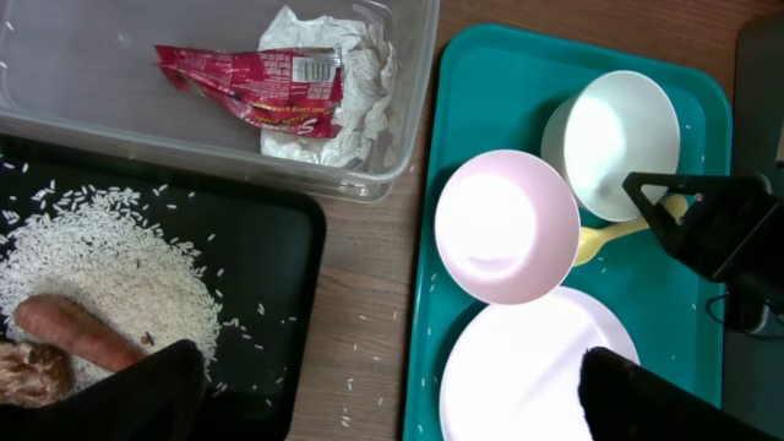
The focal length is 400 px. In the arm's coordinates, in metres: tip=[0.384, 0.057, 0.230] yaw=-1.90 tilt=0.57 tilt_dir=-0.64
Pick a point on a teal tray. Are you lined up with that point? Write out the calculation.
Teal tray: pixel (512, 69)
Going straight down, the gripper lands at: (336, 286)
Offset right in the image ≈ 0.158 m
Offset up in the image ≈ 0.200 m
Image right, in the arm's axes = (cos(yaw), sin(yaw)) = (cos(-1.90), sin(-1.90)) = (-0.323, -0.946)
Image up, in the arm's axes = (-sin(yaw), cos(yaw)) = (0.946, -0.323)
Move = offset right × image right + offset up × image up = 0.158 × (-0.323, -0.946) + 0.200 × (0.946, -0.323) = (0.138, -0.214) m
Target = tip + move = (0.384, 0.057) + (0.138, -0.214) = (0.522, -0.157) m
Length of the move = √(0.138² + (-0.214)²) = 0.255 m
Lined up (within 0.02 m)? 0.255 ≥ 0.02, so no
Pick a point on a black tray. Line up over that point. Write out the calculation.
Black tray: pixel (265, 222)
Going straight down, the gripper lands at: (336, 286)
Offset right in the image ≈ -0.058 m
Offset up in the image ≈ 0.052 m
Image right, in the arm's axes = (cos(yaw), sin(yaw)) = (cos(-1.90), sin(-1.90)) = (-0.323, -0.946)
Image up, in the arm's axes = (-sin(yaw), cos(yaw)) = (0.946, -0.323)
Move = offset right × image right + offset up × image up = -0.058 × (-0.323, -0.946) + 0.052 × (0.946, -0.323) = (0.068, 0.038) m
Target = tip + move = (0.384, 0.057) + (0.068, 0.038) = (0.452, 0.095) m
Length of the move = √(0.068² + 0.038²) = 0.078 m
Lined up before the move (within 0.02 m)? 0.078 ≥ 0.02, so no
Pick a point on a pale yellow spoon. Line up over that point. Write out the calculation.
Pale yellow spoon: pixel (594, 238)
Going straight down, the gripper lands at: (336, 286)
Offset right in the image ≈ 0.226 m
Offset up in the image ≈ 0.042 m
Image right, in the arm's axes = (cos(yaw), sin(yaw)) = (cos(-1.90), sin(-1.90)) = (-0.323, -0.946)
Image up, in the arm's axes = (-sin(yaw), cos(yaw)) = (0.946, -0.323)
Move = offset right × image right + offset up × image up = 0.226 × (-0.323, -0.946) + 0.042 × (0.946, -0.323) = (-0.033, -0.227) m
Target = tip + move = (0.384, 0.057) + (-0.033, -0.227) = (0.351, -0.170) m
Length of the move = √((-0.033)² + (-0.227)²) = 0.229 m
Lined up before the move (within 0.02 m)? 0.229 ≥ 0.02, so no
